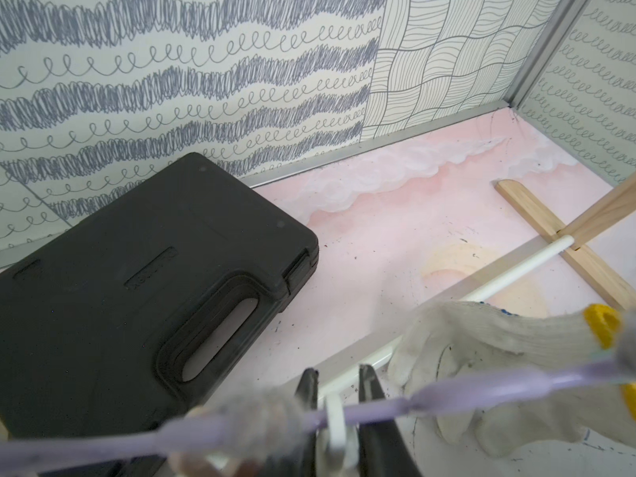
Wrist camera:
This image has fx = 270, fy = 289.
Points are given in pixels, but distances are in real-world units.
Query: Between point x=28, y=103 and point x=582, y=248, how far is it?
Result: Roughly 60.4 centimeters.
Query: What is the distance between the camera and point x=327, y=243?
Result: Roughly 33.1 centimeters.
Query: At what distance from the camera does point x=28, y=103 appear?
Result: Roughly 24.4 centimeters.
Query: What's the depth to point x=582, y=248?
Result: Roughly 32.0 centimeters.
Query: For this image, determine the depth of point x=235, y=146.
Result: Roughly 36.1 centimeters.
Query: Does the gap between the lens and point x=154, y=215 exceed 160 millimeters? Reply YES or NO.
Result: YES.
